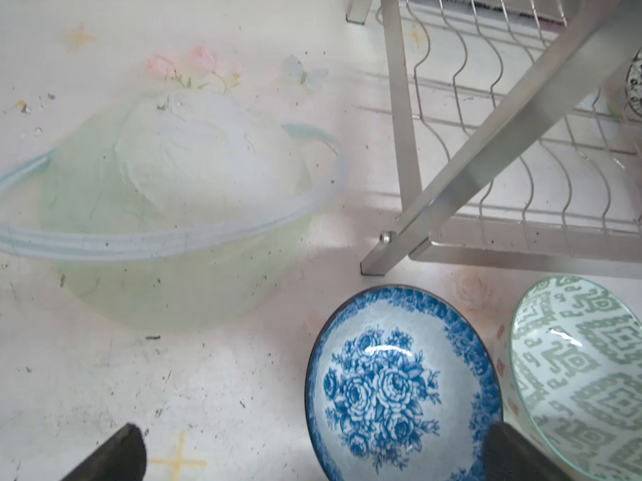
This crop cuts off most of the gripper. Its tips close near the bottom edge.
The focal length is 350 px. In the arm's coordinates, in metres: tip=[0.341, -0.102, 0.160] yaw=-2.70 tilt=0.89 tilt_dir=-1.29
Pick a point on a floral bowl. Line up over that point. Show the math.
Floral bowl: pixel (401, 381)
Spot straight below the gripper: (269, 428)
Gap right in the image ≈ 0.090 m
Gap up in the image ≈ 0.026 m
Image right, in the arm's axes = (cos(yaw), sin(yaw)) = (cos(-2.70), sin(-2.70)) = (-0.904, -0.427)
Image up, in the arm's axes = (-sin(yaw), cos(yaw)) = (0.427, -0.904)
Move = gap right × image right + gap up × image up = 0.090 × (-0.904, -0.427) + 0.026 × (0.427, -0.904) = (-0.070, -0.062) m
Target = tip + move = (0.341, -0.102) + (-0.070, -0.062) = (0.271, -0.164) m
Distance to move = √((-0.070)² + (-0.062)²) = 0.094 m
Lined up before moving (within 0.02 m)? 0.094 ≥ 0.02, so no
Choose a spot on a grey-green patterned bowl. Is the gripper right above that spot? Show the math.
Grey-green patterned bowl: pixel (589, 374)
Spot straight below the gripper: (269, 428)
Gap right in the image ≈ 0.240 m
Gap up in the image ≈ 0.030 m
Image right, in the arm's axes = (cos(yaw), sin(yaw)) = (cos(-2.70), sin(-2.70)) = (-0.904, -0.427)
Image up, in the arm's axes = (-sin(yaw), cos(yaw)) = (0.427, -0.904)
Move = gap right × image right + gap up × image up = 0.240 × (-0.904, -0.427) + 0.030 × (0.427, -0.904) = (-0.204, -0.130) m
Target = tip + move = (0.341, -0.102) + (-0.204, -0.130) = (0.137, -0.232) m
Distance to move = √((-0.204)² + (-0.130)²) = 0.242 m
Lined up (within 0.02 m)? 0.242 ≥ 0.02, so no
